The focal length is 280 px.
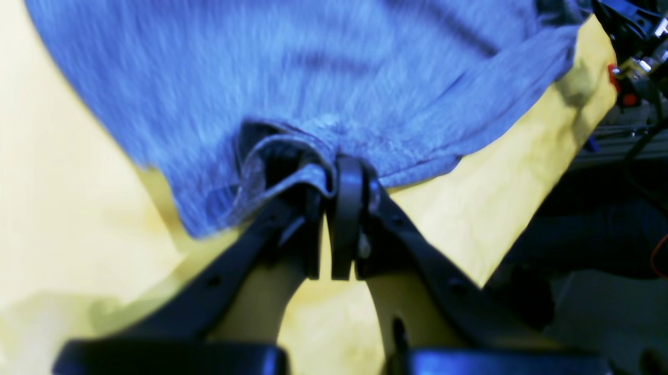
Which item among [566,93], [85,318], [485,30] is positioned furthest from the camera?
[566,93]

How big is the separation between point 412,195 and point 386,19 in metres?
0.13

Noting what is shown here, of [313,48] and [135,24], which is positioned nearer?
[135,24]

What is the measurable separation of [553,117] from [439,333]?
44.1cm

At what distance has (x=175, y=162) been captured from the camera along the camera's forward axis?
0.445 feet

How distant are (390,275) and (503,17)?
0.34 metres

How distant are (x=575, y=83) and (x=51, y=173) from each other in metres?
0.58

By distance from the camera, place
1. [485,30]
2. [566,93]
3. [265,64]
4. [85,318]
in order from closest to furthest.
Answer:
[85,318]
[265,64]
[485,30]
[566,93]

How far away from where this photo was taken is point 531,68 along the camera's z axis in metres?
0.30

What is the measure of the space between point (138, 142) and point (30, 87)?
0.130 feet

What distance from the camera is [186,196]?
0.14 meters

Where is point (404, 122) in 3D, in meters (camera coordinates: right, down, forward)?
(0.049, -0.051, 0.212)

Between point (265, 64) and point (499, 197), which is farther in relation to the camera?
point (499, 197)

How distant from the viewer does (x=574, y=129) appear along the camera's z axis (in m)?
0.42

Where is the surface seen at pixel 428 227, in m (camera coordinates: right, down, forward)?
(0.073, 0.031, 0.235)

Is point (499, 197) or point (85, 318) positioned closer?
point (85, 318)

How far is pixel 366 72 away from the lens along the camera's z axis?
19.2cm

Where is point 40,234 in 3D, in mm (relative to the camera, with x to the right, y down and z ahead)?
(-118, 17, 110)

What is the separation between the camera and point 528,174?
0.34 meters

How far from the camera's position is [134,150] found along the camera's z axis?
4.99 inches

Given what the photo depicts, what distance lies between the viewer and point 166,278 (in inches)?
5.25

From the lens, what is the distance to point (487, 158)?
0.29 m

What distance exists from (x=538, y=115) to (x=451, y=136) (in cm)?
21.3
